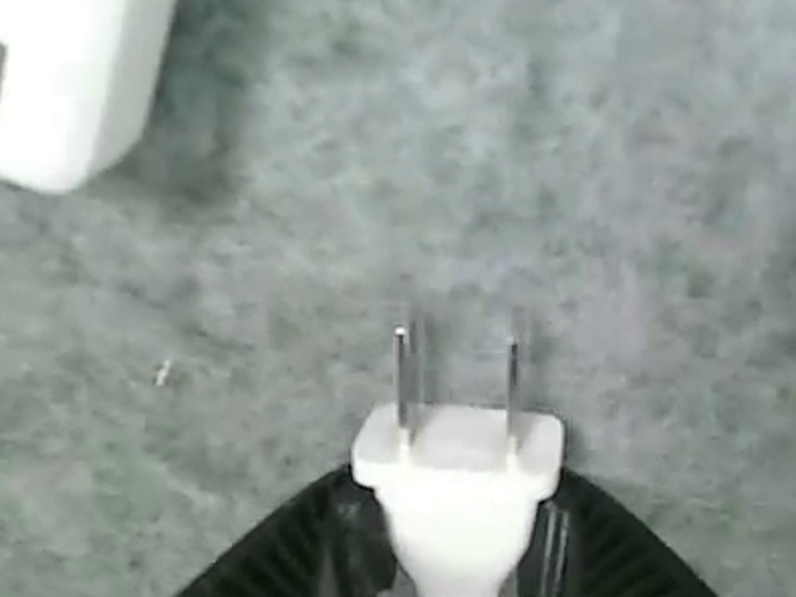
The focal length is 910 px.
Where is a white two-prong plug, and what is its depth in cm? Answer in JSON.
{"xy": [458, 472], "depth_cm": 11.0}
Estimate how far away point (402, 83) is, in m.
0.102
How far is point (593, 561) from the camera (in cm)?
10.3
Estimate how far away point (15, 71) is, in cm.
8.5
